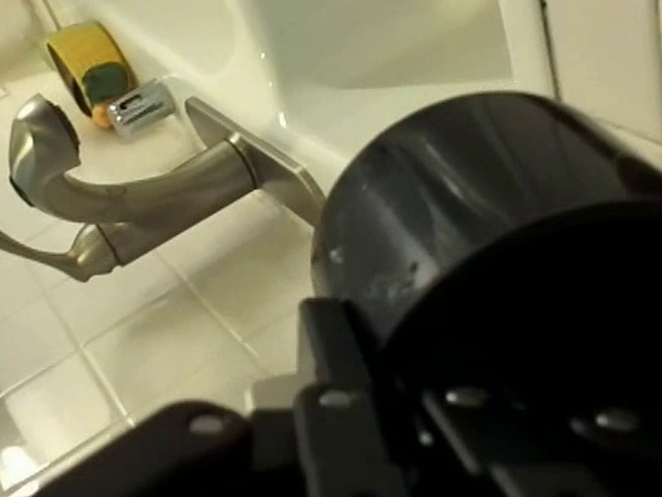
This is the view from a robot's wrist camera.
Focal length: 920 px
The distance from the camera to the black cup at (x=462, y=186) is 6.4in.
Of point (x=413, y=119) and point (x=82, y=343), the one sitting further away is point (x=82, y=343).
Between point (x=72, y=144) and point (x=202, y=231), the lens is nearest to point (x=72, y=144).
The distance from the camera to point (x=98, y=53) exceeds that to point (x=197, y=190) by 9.9in.
